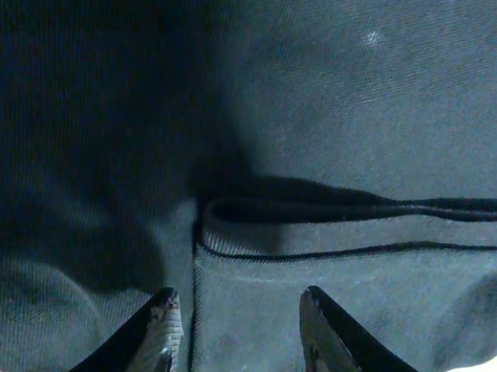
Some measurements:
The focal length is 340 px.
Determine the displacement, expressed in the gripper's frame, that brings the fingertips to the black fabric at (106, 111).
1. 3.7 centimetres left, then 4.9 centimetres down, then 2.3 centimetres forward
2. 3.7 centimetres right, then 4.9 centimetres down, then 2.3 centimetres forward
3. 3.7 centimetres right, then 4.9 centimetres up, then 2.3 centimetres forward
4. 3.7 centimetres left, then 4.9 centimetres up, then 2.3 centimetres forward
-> 4
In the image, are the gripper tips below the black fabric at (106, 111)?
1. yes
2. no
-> 1
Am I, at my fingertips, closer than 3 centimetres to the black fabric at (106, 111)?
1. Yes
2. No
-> 2
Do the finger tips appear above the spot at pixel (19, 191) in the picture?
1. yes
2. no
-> 2
